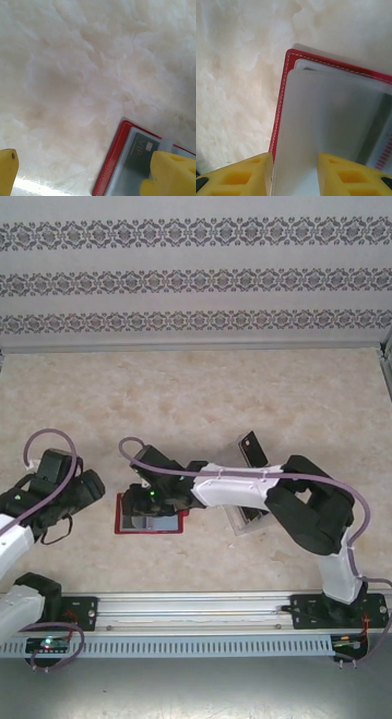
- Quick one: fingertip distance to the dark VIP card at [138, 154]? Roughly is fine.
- Around 13 cm, I'd say.
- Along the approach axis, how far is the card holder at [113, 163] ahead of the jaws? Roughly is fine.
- About 7 cm.
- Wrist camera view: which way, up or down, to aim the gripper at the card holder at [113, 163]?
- It has to go down to point at the card holder at [113, 163].
